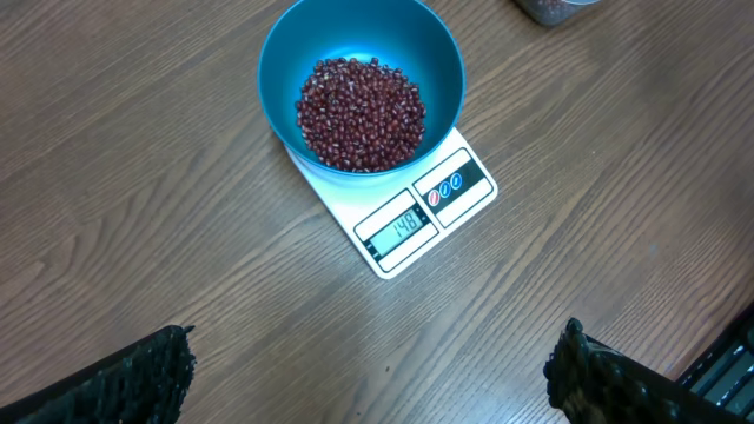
how far to strafe and how far to raise or lower to aim at the bowl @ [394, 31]
That's 0.6 inches to the right and 2.7 inches up.

fingertips—the display @ [391, 236] distance?
The display @ [391, 236] is 10.9 inches away.

What's the forward offset of the bowl from the fingertips along the tool axis?
Approx. 12.7 inches.

How far to the side of the end effector does the scale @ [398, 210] lie?
0.8 inches to the right to line up with the scale.

How far in the gripper's pointing direction does the scale lie beyond the fingertips?
Still 10.5 inches.

